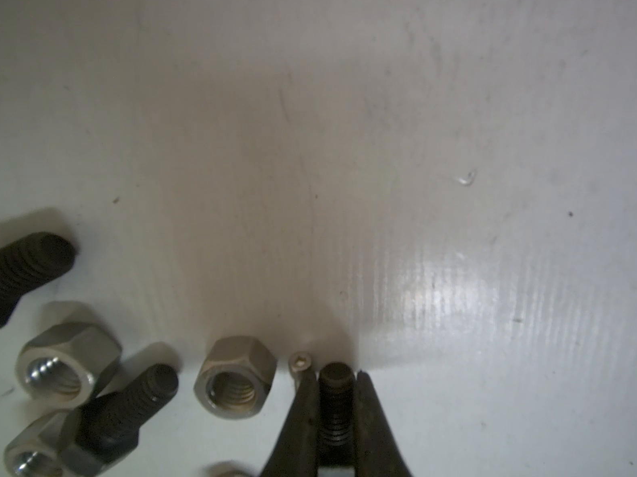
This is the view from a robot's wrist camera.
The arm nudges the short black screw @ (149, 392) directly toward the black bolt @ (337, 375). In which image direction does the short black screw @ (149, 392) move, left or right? right
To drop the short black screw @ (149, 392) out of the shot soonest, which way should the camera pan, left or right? right
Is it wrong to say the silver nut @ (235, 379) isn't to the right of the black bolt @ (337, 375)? no
